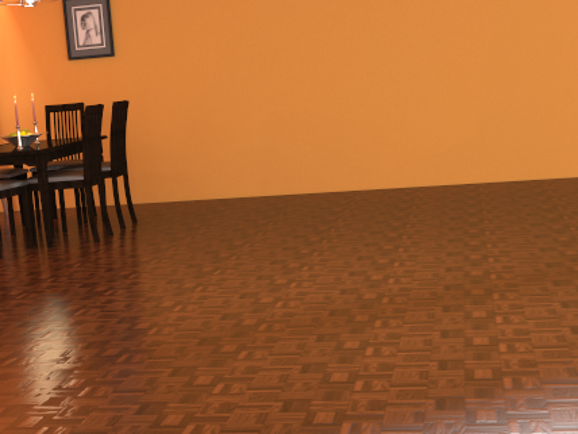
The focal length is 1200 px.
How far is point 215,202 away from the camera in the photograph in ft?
29.0

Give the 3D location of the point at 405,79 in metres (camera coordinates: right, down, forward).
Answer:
(0.82, -0.97, 8.75)

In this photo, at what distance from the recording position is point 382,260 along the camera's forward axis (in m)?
5.71

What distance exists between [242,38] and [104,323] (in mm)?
4556

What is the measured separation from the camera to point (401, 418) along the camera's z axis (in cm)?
316

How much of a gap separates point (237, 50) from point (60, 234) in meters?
2.13

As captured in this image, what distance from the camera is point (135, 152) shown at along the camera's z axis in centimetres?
908

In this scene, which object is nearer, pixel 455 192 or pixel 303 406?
pixel 303 406

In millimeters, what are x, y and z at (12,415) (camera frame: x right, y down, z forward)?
(-803, 576, 3402)

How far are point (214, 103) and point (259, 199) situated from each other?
80cm

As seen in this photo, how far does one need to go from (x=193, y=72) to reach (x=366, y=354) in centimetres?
537

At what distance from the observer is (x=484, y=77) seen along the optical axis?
28.4ft

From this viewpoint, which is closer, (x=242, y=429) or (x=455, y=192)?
(x=242, y=429)

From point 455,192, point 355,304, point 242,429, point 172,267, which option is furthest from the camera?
point 455,192

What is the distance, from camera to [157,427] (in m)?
3.20

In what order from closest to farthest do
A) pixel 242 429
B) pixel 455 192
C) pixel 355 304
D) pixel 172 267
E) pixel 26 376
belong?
1. pixel 242 429
2. pixel 26 376
3. pixel 355 304
4. pixel 172 267
5. pixel 455 192

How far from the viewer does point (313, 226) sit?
7.09m

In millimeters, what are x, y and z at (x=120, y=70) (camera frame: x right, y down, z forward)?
(-1259, -1087, 9012)

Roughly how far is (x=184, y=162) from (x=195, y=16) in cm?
106

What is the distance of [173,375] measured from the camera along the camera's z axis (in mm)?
3767

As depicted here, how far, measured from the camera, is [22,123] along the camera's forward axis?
9.18 meters

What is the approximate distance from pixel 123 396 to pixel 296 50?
558cm

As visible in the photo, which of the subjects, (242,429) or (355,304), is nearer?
(242,429)
